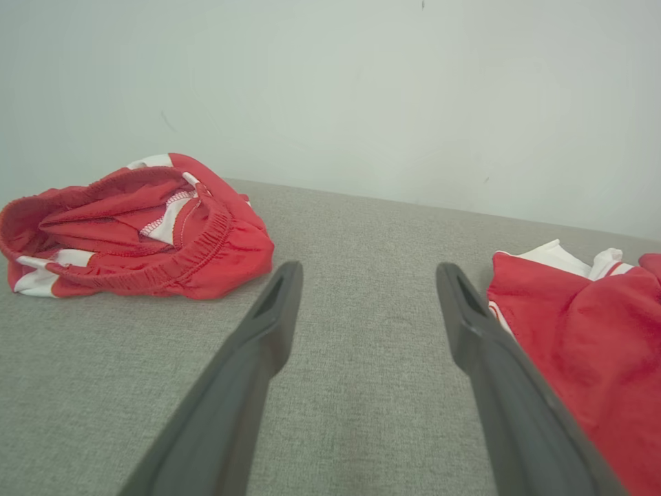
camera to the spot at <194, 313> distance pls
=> 0.243m
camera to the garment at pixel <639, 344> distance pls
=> 0.215m
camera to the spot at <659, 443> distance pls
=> 0.171m
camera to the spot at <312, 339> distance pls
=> 0.228m
